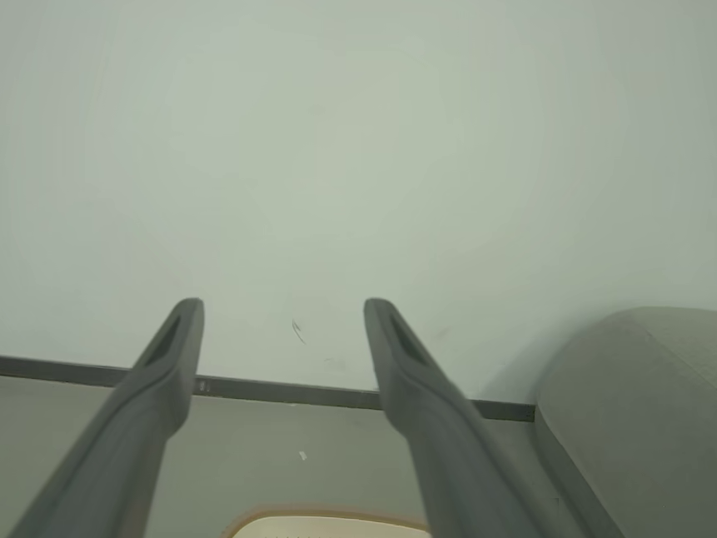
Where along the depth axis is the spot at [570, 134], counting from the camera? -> approximately 0.568 m
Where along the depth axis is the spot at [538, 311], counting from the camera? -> approximately 0.727 m
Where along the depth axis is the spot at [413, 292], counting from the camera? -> approximately 0.668 m
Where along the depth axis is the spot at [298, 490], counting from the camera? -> approximately 0.590 m
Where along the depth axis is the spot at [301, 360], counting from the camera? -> approximately 0.711 m
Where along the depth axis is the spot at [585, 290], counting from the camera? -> approximately 0.714 m
